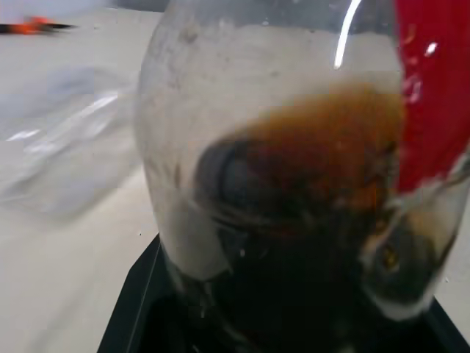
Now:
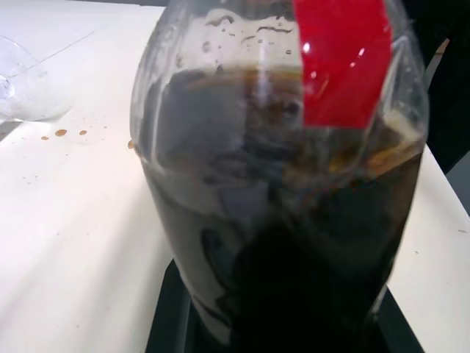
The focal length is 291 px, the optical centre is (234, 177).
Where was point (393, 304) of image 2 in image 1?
on the gripper
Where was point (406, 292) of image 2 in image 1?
out of view
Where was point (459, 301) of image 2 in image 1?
out of view
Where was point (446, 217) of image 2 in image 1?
out of view
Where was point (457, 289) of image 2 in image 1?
out of view
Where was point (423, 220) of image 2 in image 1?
out of view
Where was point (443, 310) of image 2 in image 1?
out of view
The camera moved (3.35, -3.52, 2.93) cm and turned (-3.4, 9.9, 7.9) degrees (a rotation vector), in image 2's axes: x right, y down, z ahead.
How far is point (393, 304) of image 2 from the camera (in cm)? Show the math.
Match in image 1: it moves with the camera, so can't triangulate
Estimated depth ~ 7.0 cm
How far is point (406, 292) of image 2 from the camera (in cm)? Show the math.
Match in image 1: out of view, so can't triangulate
Estimated depth ~ 14.4 cm
